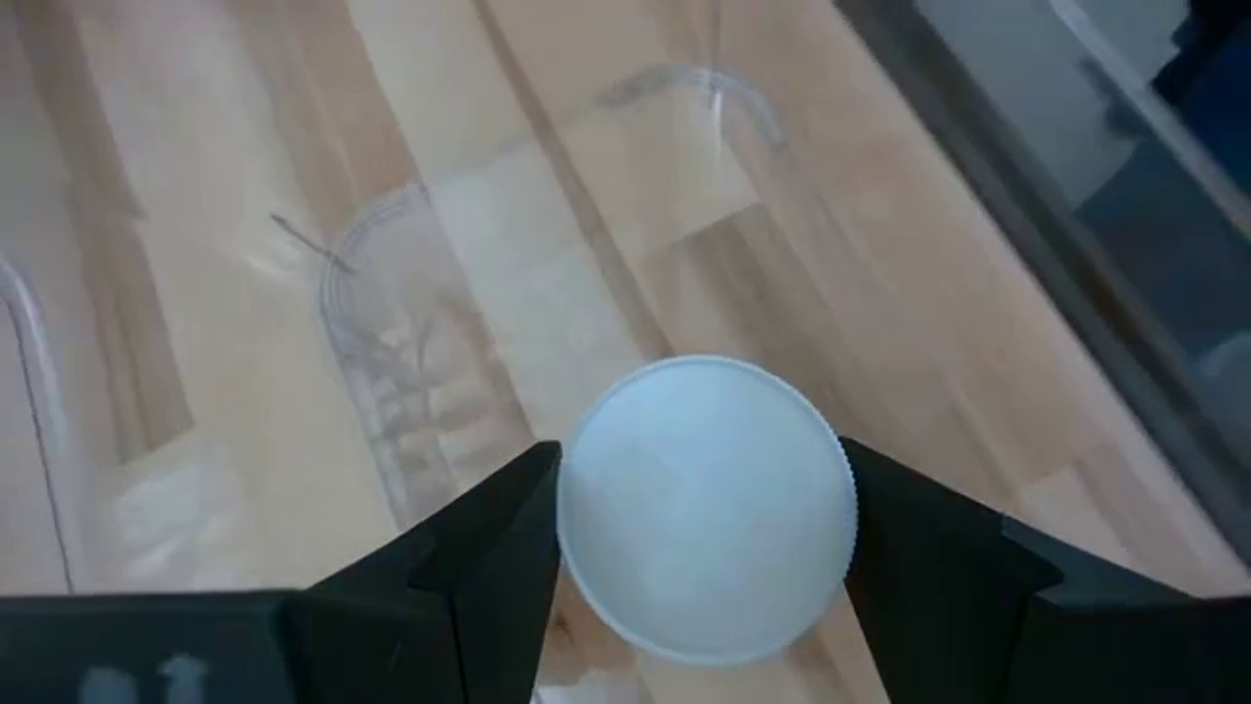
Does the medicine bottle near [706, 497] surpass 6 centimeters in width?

no

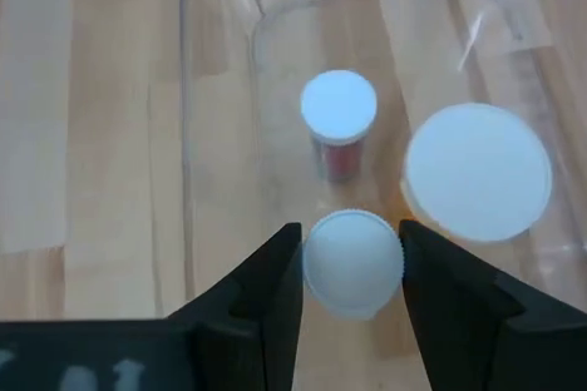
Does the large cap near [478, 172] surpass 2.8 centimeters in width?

yes

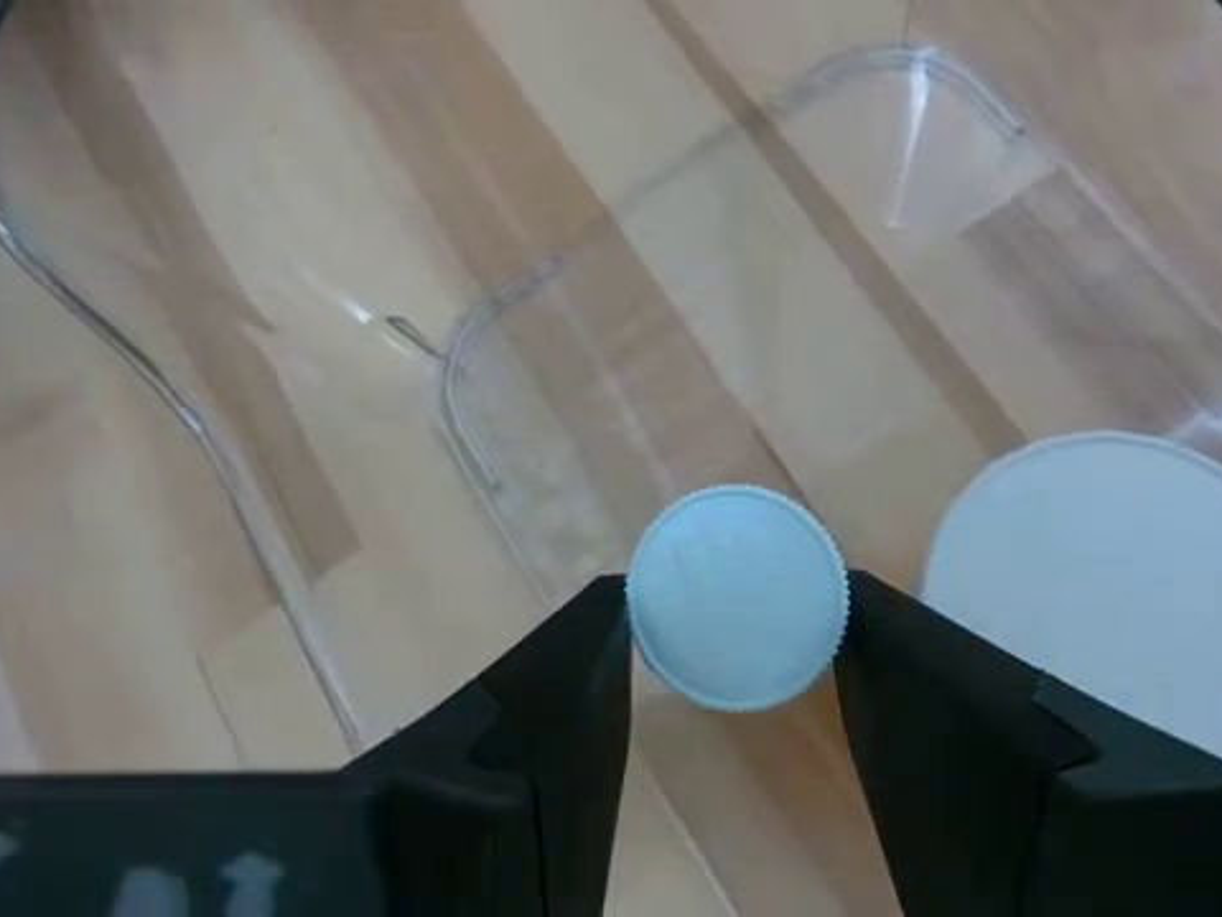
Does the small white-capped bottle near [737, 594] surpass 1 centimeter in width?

yes

